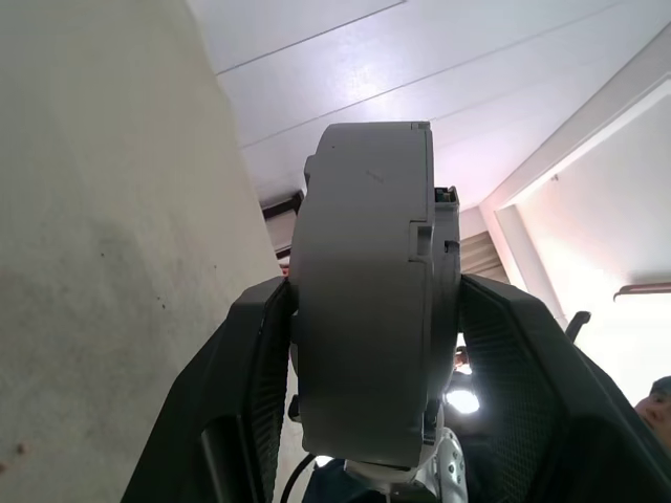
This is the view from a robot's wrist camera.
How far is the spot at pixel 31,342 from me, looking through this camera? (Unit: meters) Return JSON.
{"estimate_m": 0.145}

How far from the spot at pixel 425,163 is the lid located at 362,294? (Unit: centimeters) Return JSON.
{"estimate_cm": 3.9}

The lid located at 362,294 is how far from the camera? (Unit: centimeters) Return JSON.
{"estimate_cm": 8.8}

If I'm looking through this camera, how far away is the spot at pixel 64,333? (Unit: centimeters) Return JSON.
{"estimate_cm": 16.1}

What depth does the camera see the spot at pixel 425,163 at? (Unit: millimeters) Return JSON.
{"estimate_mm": 104}

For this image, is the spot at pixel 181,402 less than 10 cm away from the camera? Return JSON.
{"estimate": true}

